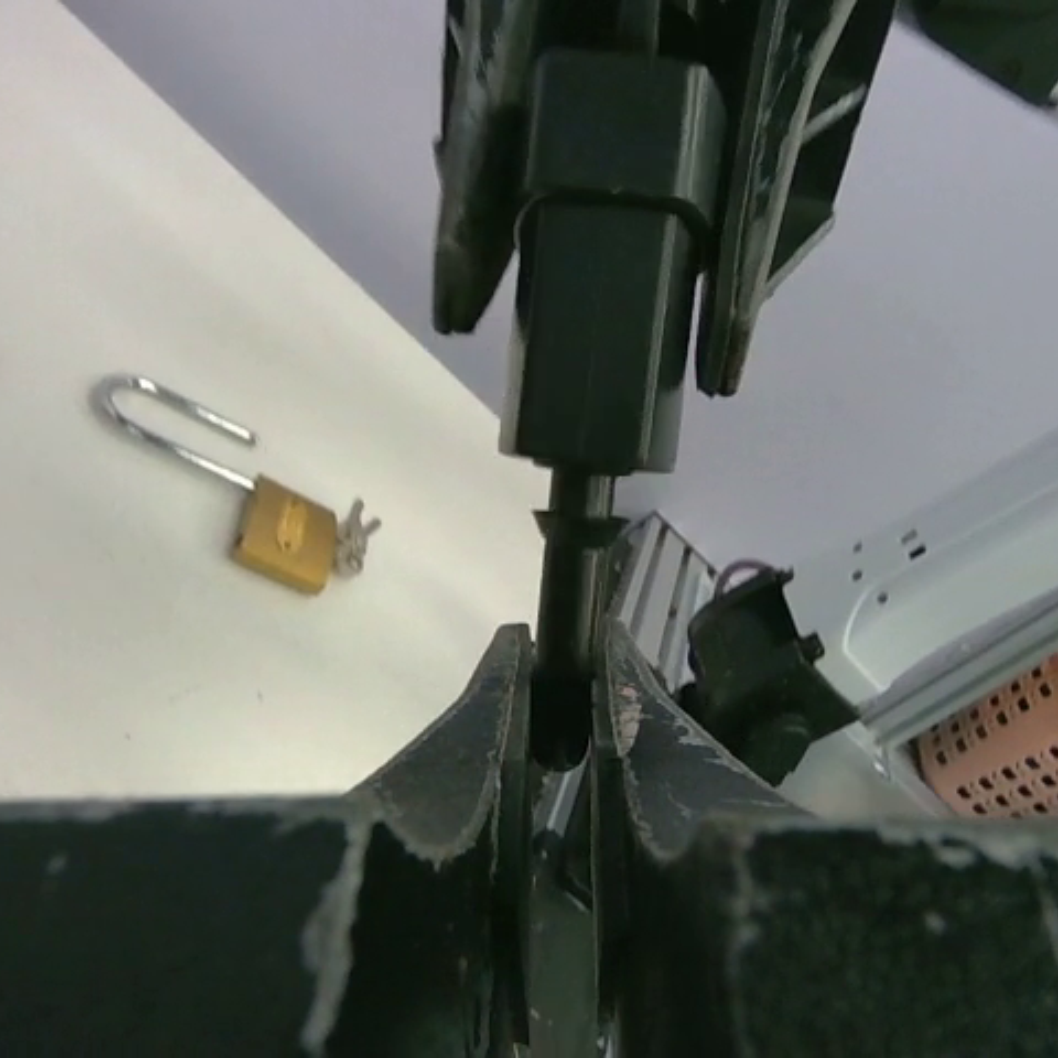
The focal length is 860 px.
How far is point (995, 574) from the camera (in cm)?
38.3
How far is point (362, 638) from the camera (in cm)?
43.0
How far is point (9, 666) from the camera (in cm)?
30.2
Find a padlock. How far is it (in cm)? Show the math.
Location: (292, 541)
Opposite edges: (95, 400), (360, 571)
Size in the image = √((360 − 95)² + (571 − 400)²) = 315 px
Real size ≈ 14.9 cm
Depth = focal length × real size ÷ size in the image = 860 × 14.9 ÷ 315 = 40.7 cm
